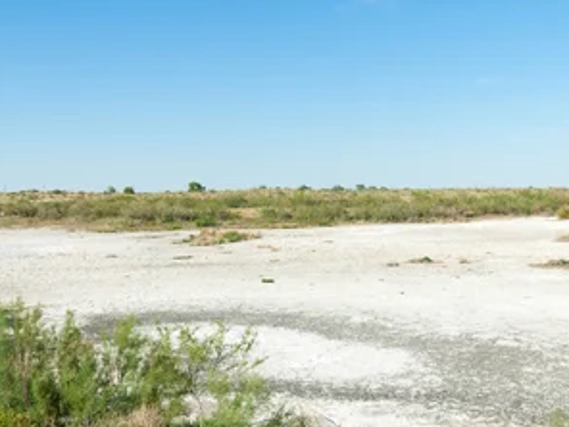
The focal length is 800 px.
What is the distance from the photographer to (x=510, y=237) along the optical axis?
113 feet

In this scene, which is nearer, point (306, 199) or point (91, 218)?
point (91, 218)

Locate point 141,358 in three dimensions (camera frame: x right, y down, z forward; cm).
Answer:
(-160, 163, 919)

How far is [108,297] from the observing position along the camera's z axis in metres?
19.4

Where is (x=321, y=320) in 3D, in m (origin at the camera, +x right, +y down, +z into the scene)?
(0.75, 2.10, 15.95)

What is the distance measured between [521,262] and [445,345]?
41.1 ft

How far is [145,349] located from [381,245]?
20113mm

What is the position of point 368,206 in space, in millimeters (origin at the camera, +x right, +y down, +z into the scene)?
(5602, -449, 53548)

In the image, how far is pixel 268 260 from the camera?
26.9 m

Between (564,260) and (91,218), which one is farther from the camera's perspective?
(91,218)

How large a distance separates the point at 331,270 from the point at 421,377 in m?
12.7

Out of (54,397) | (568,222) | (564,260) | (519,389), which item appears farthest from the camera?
(568,222)

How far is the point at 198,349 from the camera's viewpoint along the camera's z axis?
874cm

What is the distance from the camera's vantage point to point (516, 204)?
53.5 m

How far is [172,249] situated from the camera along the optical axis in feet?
103

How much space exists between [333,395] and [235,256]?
17.9 meters

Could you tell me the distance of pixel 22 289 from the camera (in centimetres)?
2095

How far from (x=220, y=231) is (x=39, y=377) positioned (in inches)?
1163

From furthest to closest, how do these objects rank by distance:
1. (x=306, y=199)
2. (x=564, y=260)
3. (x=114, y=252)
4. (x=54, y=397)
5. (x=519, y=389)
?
1. (x=306, y=199)
2. (x=114, y=252)
3. (x=564, y=260)
4. (x=519, y=389)
5. (x=54, y=397)

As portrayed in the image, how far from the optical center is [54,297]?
63.7ft

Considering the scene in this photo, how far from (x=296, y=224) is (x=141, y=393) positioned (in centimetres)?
3727

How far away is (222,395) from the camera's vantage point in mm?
7836

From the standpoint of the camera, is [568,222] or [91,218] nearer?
[568,222]
